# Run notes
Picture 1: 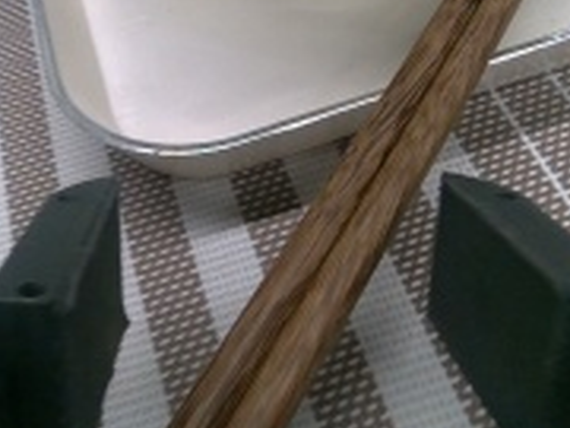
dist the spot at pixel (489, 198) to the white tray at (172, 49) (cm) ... 8.9
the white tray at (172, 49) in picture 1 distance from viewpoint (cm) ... 15.4
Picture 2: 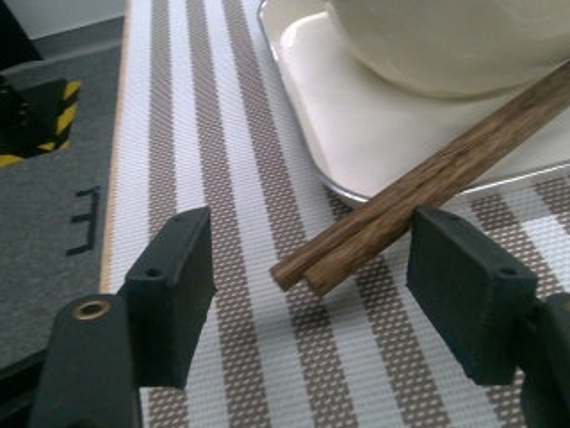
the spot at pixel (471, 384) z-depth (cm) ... 10.3
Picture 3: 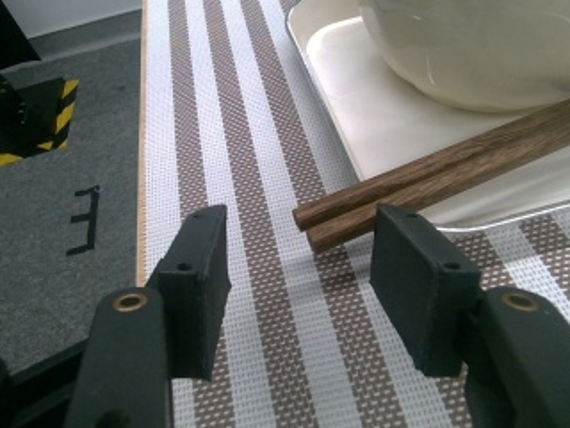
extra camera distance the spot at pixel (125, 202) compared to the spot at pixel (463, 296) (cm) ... 86.9
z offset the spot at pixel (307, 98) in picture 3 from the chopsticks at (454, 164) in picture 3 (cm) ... 6.2
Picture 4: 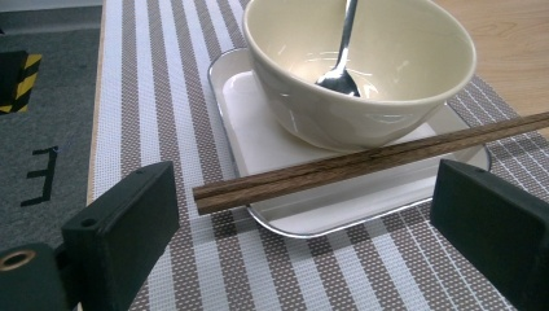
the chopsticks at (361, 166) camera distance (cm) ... 14.8
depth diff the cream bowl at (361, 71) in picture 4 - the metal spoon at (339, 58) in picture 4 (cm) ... 2.9
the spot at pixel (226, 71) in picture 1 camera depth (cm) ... 15.0
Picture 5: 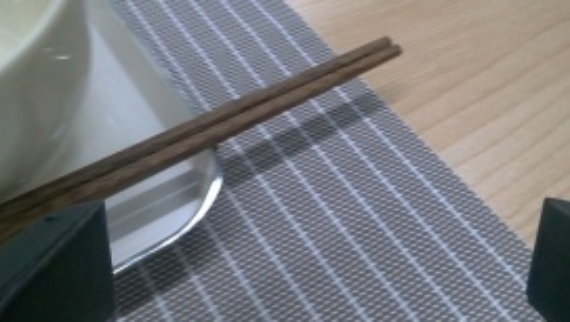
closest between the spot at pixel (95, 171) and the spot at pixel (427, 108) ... spot at pixel (95, 171)
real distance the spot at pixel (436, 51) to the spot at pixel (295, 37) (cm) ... 6.4
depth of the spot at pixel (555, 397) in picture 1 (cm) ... 7.3
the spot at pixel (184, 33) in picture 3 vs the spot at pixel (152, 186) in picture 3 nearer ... spot at pixel (152, 186) in picture 3
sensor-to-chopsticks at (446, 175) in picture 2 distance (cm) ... 9.8
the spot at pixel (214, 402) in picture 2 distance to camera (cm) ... 10.8
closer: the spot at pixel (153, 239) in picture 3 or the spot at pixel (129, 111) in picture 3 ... spot at pixel (153, 239) in picture 3
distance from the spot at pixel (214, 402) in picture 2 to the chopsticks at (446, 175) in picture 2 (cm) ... 8.7
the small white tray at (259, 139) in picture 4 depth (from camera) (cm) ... 18.0
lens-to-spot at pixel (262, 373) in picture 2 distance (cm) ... 11.0
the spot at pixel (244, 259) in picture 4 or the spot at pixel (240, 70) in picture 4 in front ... spot at pixel (244, 259) in picture 4
